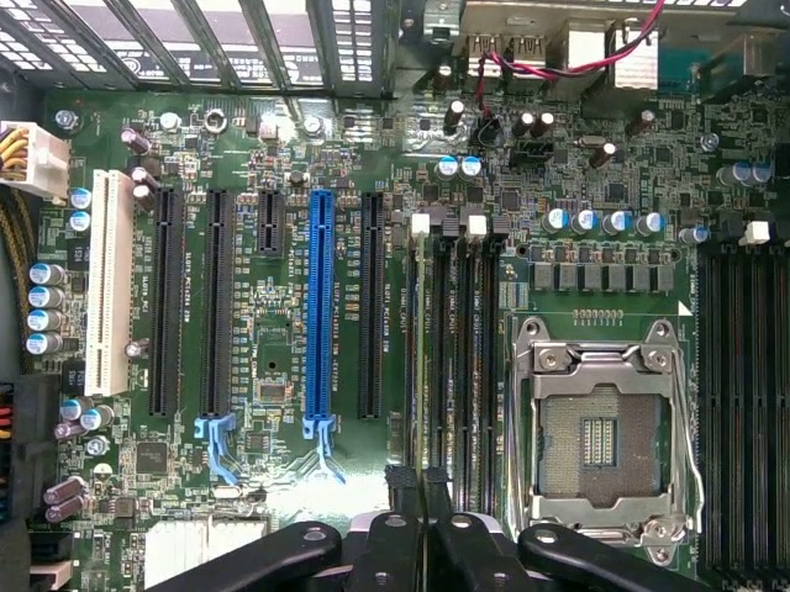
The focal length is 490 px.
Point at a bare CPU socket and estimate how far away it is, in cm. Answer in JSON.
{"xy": [599, 426], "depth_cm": 20.2}
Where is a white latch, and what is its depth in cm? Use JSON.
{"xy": [420, 225], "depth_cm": 18.5}
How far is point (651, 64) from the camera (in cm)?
18.1
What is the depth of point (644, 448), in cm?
20.3
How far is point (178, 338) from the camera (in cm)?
19.7
